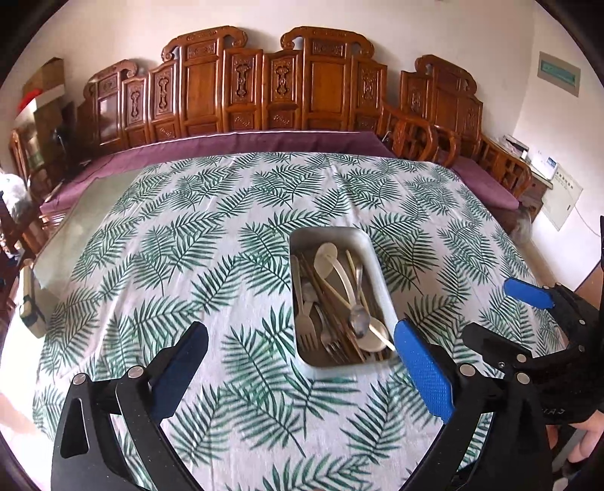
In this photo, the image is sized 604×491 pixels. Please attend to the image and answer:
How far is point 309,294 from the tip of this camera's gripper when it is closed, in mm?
189

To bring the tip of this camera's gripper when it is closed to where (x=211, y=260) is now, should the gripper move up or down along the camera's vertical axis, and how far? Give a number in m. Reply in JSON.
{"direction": "up", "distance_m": 0.030}

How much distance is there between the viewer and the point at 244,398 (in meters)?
0.228

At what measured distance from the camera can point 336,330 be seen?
285mm

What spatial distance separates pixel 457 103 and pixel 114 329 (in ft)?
6.226

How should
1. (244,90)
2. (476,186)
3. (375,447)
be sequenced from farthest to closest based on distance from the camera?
(244,90), (476,186), (375,447)

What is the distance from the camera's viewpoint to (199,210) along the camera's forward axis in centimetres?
44.9

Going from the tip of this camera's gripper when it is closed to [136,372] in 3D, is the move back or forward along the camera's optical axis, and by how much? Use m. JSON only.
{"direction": "back", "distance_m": 0.065}

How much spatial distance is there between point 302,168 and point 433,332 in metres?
0.494

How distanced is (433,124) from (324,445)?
111.5 centimetres

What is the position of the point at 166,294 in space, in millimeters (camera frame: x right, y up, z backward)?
(-208, -58, -311)

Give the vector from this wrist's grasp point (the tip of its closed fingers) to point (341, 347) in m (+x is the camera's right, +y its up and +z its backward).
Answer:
(0.050, -0.077, -0.142)

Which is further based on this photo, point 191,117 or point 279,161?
point 191,117

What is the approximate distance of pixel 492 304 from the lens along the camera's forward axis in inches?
12.76

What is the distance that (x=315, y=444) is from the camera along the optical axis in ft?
0.640

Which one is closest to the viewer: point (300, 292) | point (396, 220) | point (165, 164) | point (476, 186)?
point (300, 292)

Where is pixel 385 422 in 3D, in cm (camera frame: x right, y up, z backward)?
(9.9, -19.5, -21.1)

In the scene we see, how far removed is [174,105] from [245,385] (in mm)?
1431

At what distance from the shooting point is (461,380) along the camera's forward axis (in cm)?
6.3

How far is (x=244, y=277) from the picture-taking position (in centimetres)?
34.5

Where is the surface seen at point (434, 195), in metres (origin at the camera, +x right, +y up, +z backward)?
(0.373, 0.175, -0.560)

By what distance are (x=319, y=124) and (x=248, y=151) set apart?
49.5 cm

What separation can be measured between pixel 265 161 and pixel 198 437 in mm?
631

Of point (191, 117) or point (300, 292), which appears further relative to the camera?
point (191, 117)

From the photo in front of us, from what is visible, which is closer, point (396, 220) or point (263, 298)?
point (263, 298)

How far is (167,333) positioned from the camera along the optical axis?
0.888ft

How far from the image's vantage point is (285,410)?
22.2 cm
